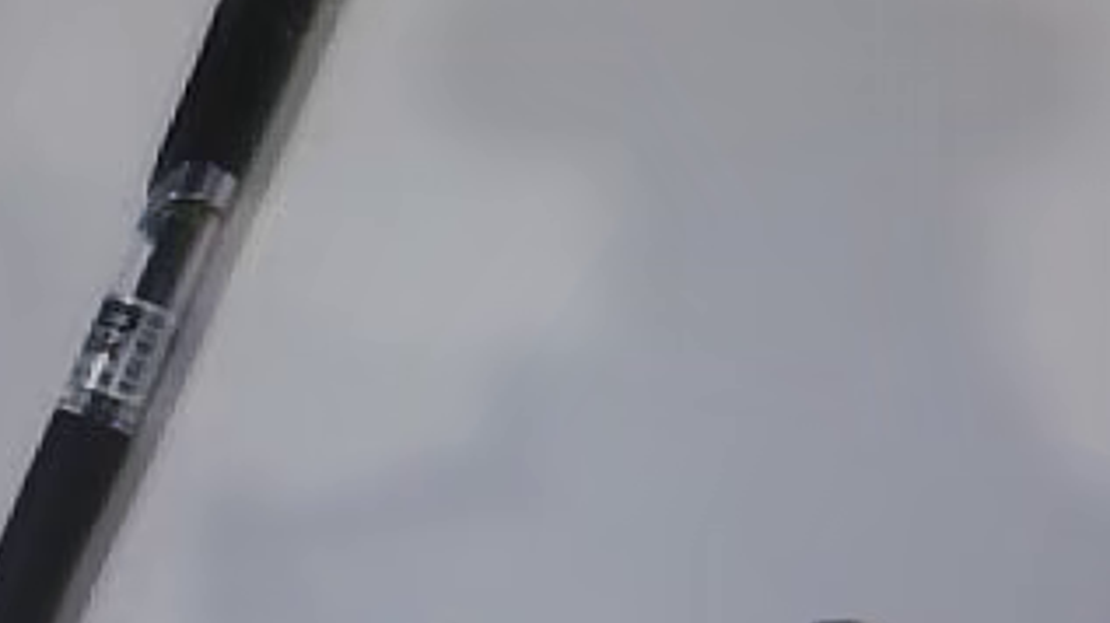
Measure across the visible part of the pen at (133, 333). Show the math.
Real span: about 1.2 cm
Endpoints: (96, 318), (174, 350)
Span in the image = sqrt((174 - 96)^2 + (350 - 318)^2) = 84 px
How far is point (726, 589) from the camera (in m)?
0.24
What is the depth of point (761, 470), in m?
0.24
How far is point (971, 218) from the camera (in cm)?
24.4
